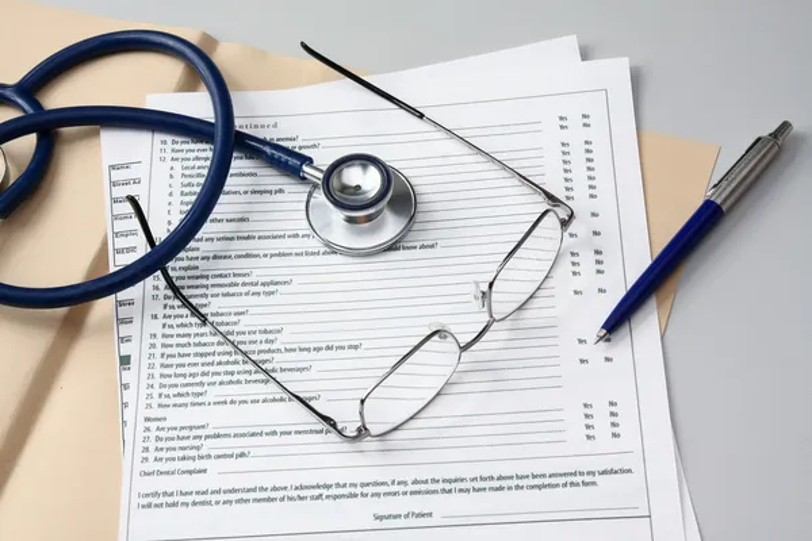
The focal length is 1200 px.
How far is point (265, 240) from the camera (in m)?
0.550
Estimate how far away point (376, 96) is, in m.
0.574
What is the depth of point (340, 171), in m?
0.539
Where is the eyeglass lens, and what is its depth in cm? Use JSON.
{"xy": [527, 267], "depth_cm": 53.6}
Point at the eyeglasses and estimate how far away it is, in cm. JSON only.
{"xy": [440, 340], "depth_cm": 52.2}
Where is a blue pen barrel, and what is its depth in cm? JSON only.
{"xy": [666, 261], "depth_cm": 52.6}
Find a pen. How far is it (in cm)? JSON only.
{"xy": [698, 223], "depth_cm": 53.1}
